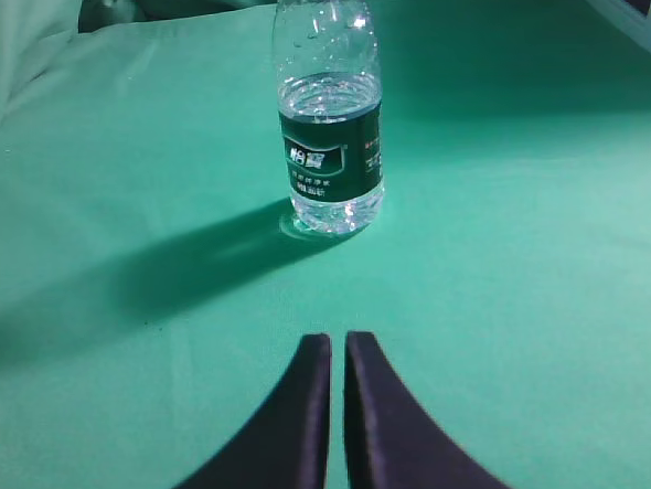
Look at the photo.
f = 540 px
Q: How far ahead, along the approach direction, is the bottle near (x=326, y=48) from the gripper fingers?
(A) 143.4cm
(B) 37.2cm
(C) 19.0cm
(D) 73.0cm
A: C
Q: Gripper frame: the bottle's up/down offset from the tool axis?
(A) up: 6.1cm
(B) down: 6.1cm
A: A
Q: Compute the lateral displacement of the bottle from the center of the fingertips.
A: Left: 0.5cm.
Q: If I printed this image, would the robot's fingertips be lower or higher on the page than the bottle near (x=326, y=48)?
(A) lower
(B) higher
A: A
